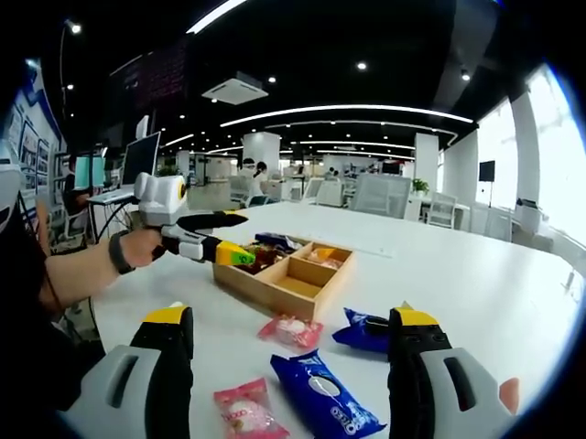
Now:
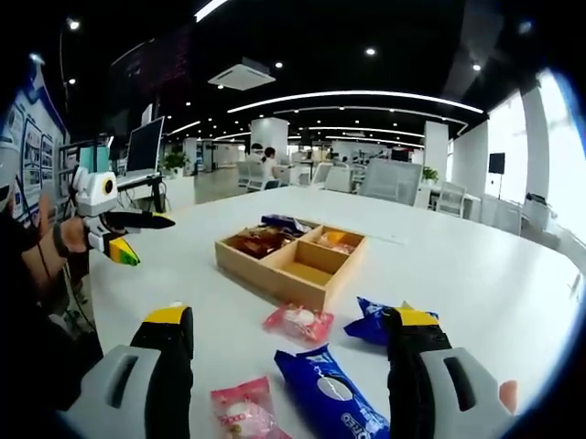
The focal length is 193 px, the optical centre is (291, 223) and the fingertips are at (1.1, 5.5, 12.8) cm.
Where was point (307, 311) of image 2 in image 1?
[298, 321]
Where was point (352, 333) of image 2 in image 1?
[340, 340]
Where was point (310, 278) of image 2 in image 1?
[301, 291]
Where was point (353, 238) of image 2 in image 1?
[342, 253]
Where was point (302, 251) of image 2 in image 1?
[293, 267]
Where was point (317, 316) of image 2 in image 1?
[307, 326]
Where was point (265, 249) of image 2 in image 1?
[259, 265]
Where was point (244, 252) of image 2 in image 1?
[239, 268]
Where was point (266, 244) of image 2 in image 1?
[260, 261]
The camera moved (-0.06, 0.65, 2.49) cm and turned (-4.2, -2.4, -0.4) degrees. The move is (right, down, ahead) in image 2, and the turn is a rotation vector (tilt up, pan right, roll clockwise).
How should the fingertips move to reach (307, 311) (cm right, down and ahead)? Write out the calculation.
In image 1: (298, 321)
Lens distortion: small
Corrected for the turn = (298, 321) rotated by (4.2, 2.4, 0.4) degrees = (305, 304)
Parallax in y = 304 − 311 = -7 px, too small to triangulate
Estimated depth ≈ 20.6 cm
Right of the camera ≈ 1.9 cm
Down from the camera ≈ 10.2 cm
From the fingertips = (right, down, depth) − fingertips = (1.9, 10.2, 20.6) − (1.1, 5.5, 12.8) = (0.8, 4.7, 7.8) cm
Between the fingers? no
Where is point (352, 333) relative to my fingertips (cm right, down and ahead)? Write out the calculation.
In image 1: (340, 340)
Lens distortion: too large to triangulate
Estimated depth ≈ 17.2 cm
Right of the camera ≈ 6.5 cm
Down from the camera ≈ 11.6 cm
From the fingertips = (right, down, depth) − fingertips = (6.5, 11.6, 17.2) − (1.1, 5.5, 12.8) = (5.4, 6.1, 4.4) cm
Between the fingers? no
